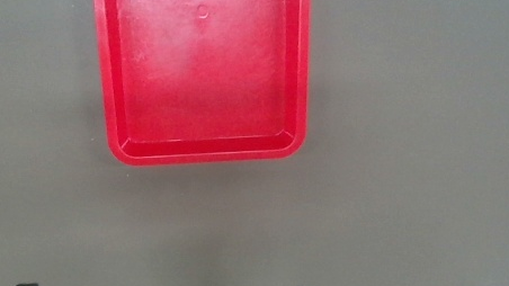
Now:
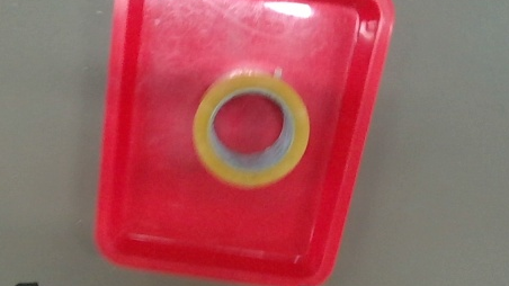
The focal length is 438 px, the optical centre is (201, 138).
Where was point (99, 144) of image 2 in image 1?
[97, 69]
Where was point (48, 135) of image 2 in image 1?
[53, 69]
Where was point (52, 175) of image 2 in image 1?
[62, 103]
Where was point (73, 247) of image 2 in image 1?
[91, 162]
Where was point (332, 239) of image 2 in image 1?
[301, 109]
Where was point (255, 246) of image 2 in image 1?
[240, 130]
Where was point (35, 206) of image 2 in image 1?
[53, 133]
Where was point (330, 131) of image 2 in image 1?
[282, 21]
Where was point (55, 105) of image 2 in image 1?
[54, 42]
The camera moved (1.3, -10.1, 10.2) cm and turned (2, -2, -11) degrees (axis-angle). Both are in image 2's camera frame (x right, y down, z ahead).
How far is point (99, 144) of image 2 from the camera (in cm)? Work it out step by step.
In image 1: (97, 69)
Lens distortion: small
Corrected for the turn = (97, 69) rotated by (-2, 2, 11) degrees = (127, 68)
Shift in y = 68 - 144 = -76 px
Pixels from centre = 68 - 138 = -70 px
Depth = (focal length * move down - pixels from centre * move ahead) / shift = (438 * (-10.1) - (-70) * 10.2) / (-76) = (-4423.8 - (-714)) / (-76) = -3709.8 / (-76) = 48.8 cm
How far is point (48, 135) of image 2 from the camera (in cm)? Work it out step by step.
In image 1: (53, 69)
Lens distortion: small
Corrected for the turn = (53, 69) rotated by (-2, 2, 11) degrees = (85, 60)
Shift in y = 60 - 135 = -75 px
Pixels from centre = 60 - 138 = -78 px
Depth = (focal length * move down - pixels from centre * move ahead) / shift = (438 * (-10.1) - (-78) * 10.2) / (-75) = (-4423.8 - (-795.6)) / (-75) = -3628.2 / (-75) = 48.4 cm
